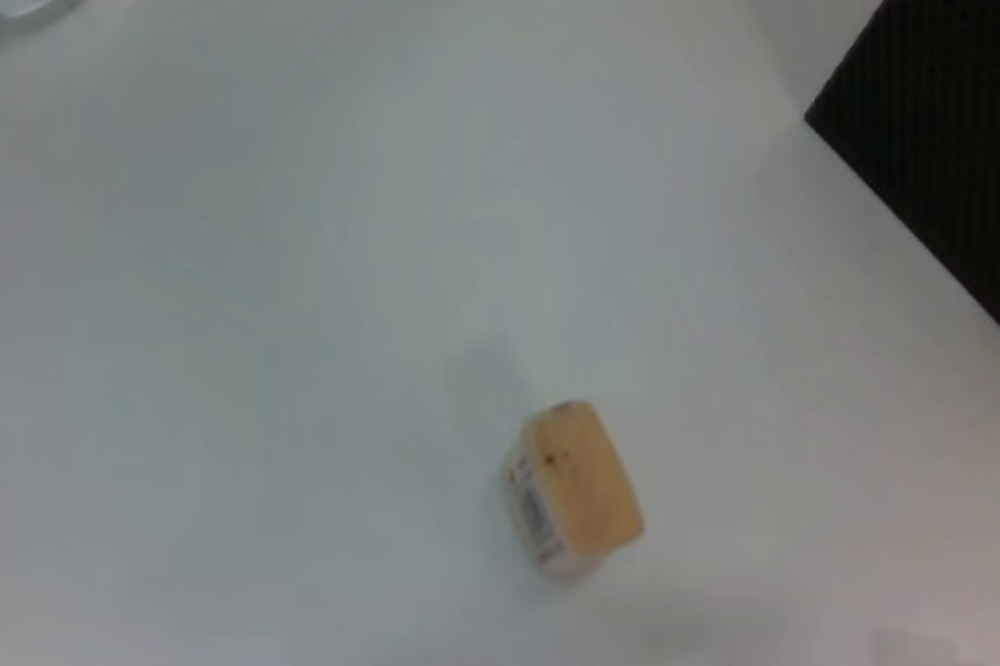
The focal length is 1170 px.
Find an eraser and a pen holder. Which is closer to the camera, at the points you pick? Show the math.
Eraser: at (576, 487), depth ≈ 17.1 cm
Pen holder: at (933, 118), depth ≈ 19.6 cm
Comparison: 17.1 < 19.6
Answer: eraser
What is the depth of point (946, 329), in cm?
21.4
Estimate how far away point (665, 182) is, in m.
0.22
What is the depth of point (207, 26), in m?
0.23
